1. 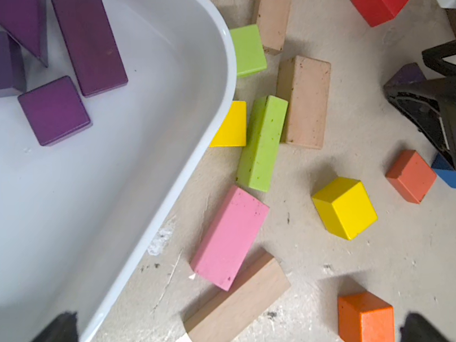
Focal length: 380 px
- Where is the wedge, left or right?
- left
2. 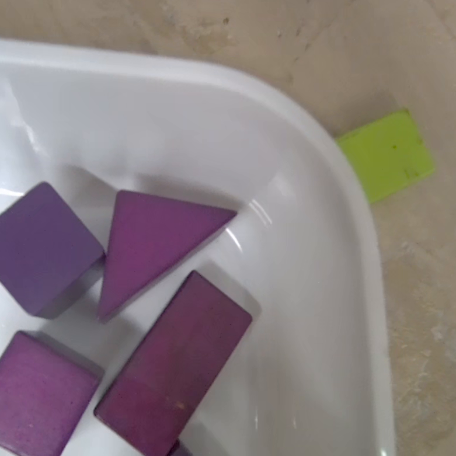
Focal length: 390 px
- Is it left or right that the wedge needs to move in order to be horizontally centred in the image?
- right
